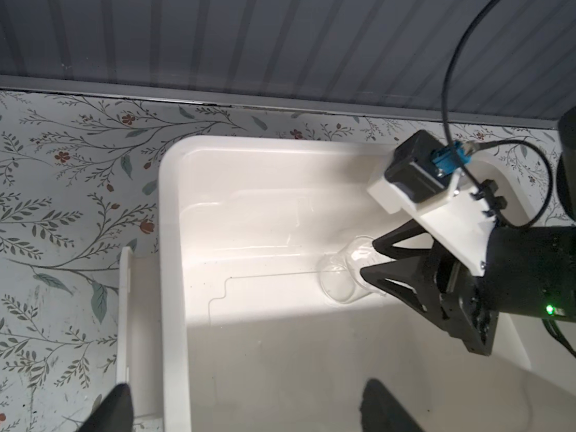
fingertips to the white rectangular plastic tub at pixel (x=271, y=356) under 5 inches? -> no
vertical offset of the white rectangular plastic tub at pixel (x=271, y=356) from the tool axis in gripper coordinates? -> down by 8.2 inches
